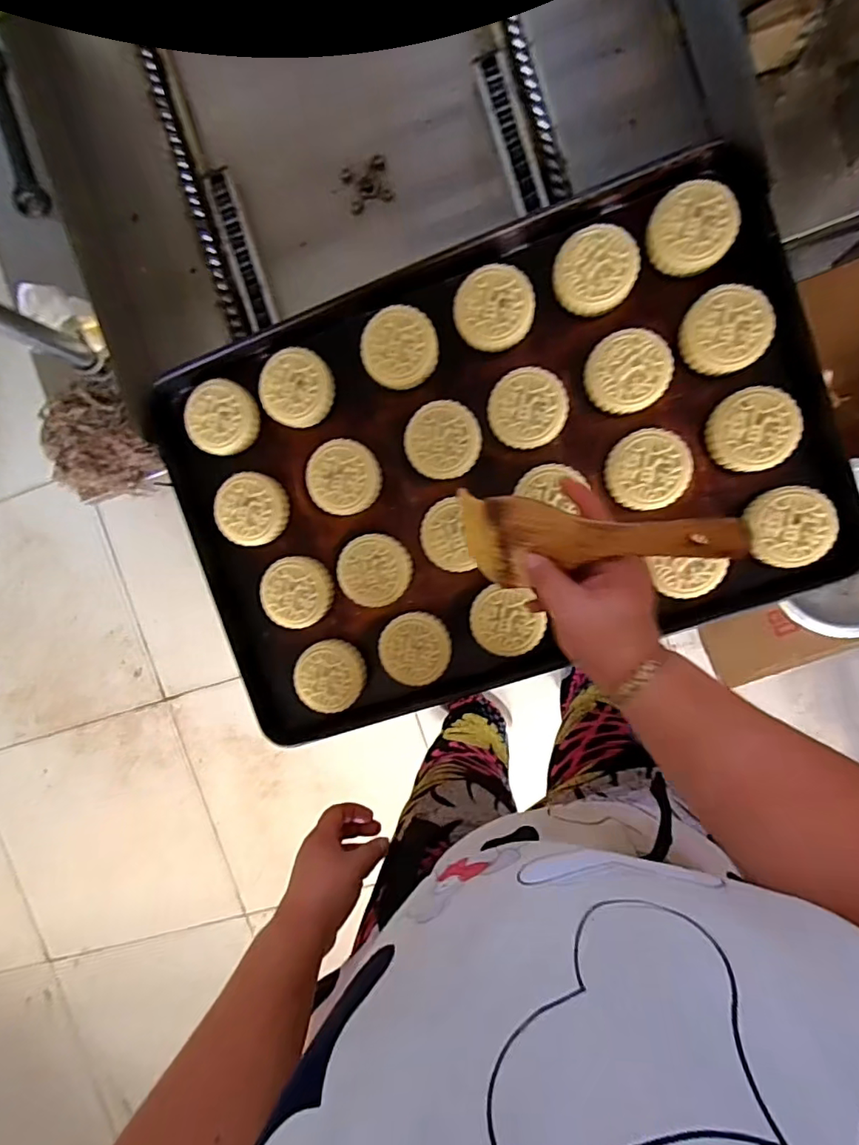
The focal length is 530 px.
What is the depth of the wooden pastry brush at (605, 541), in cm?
38.1
